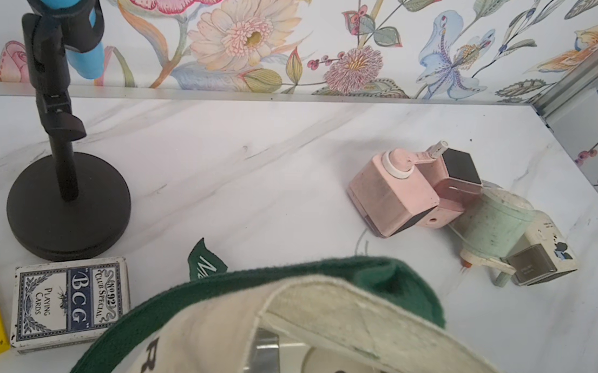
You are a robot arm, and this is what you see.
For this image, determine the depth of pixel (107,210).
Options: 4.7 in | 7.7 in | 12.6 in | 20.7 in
12.6 in
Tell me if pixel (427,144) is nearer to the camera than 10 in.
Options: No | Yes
No
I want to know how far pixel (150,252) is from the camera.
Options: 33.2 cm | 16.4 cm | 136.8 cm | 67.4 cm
33.2 cm
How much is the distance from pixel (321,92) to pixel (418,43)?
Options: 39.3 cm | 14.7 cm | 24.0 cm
14.7 cm
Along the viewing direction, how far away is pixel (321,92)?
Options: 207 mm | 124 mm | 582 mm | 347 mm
582 mm
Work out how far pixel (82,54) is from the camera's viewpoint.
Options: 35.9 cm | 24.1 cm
24.1 cm
